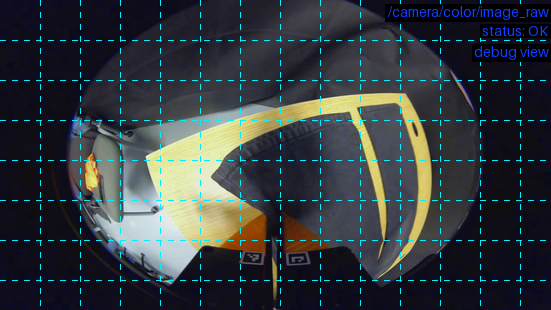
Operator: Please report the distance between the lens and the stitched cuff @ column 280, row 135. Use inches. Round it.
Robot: 5
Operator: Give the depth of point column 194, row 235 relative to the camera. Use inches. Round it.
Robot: 4
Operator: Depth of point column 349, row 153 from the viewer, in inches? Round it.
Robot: 6
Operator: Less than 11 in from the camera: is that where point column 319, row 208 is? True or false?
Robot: true
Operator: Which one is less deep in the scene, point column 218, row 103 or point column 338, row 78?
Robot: point column 338, row 78
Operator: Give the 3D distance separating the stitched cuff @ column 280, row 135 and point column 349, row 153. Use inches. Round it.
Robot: 4
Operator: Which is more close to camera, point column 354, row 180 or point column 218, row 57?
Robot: point column 354, row 180
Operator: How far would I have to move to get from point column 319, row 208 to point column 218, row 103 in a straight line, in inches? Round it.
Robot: 32
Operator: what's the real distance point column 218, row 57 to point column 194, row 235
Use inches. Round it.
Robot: 23
